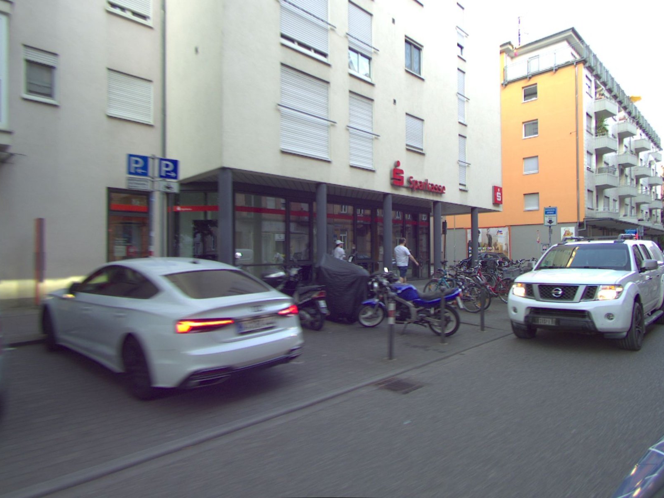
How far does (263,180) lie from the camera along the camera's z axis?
11.9 metres

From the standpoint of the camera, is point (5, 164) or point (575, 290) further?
point (5, 164)

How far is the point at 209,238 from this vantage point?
11975 mm

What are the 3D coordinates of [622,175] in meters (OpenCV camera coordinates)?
(27.43, -6.68, 38.87)

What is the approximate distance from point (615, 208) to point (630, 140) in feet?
42.9

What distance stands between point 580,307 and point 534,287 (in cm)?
77

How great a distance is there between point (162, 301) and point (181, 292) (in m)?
0.22

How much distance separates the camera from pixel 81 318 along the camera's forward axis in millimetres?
5186

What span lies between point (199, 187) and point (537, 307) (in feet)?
29.9

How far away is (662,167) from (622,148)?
859 inches

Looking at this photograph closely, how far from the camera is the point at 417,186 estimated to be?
14917 millimetres

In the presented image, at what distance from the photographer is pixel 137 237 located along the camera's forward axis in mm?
12288

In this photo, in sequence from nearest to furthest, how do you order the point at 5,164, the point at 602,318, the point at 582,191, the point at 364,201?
the point at 602,318 < the point at 5,164 < the point at 364,201 < the point at 582,191

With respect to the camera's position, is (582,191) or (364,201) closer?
(364,201)

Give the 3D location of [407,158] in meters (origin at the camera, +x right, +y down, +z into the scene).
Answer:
(2.71, -3.13, 14.73)

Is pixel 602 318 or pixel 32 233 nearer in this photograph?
pixel 602 318

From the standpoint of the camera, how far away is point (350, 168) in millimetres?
12600

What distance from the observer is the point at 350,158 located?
1276cm

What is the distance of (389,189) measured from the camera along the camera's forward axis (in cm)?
1397

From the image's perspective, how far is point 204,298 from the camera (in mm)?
4227

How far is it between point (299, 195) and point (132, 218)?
19.5 ft

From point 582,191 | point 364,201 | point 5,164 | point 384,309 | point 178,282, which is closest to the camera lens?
point 178,282

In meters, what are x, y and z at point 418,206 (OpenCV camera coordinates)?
(3.80, -1.81, 18.19)
